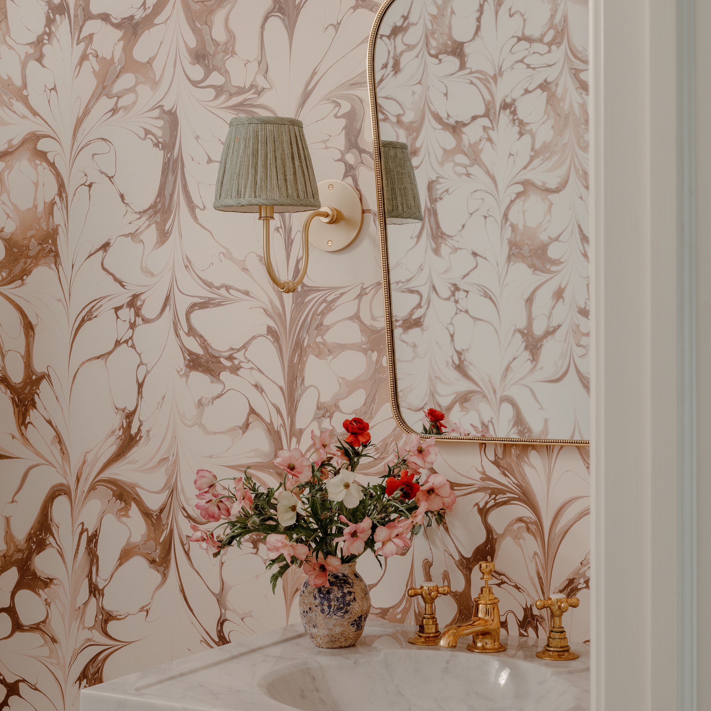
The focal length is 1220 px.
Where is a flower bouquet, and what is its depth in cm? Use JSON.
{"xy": [328, 520], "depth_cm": 174.0}
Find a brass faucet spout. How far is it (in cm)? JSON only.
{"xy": [479, 621], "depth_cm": 175.0}
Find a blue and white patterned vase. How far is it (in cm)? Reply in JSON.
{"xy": [335, 608], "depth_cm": 174.0}
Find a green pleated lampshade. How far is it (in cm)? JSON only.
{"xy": [266, 167], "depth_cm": 189.5}
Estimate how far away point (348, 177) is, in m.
1.99
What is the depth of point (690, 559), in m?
0.88
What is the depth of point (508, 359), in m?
1.82
